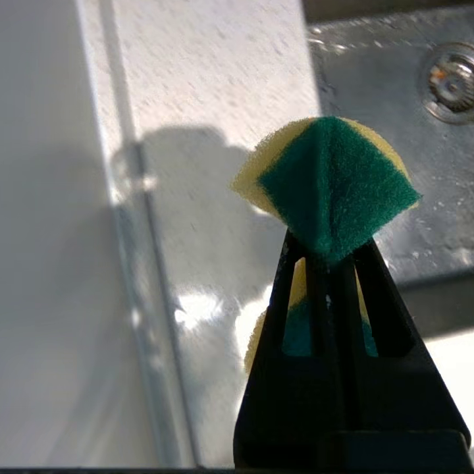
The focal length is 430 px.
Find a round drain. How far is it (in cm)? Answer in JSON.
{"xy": [455, 78], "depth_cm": 63.0}
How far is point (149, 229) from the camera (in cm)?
34.6
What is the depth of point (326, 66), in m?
0.605
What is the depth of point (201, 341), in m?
0.358
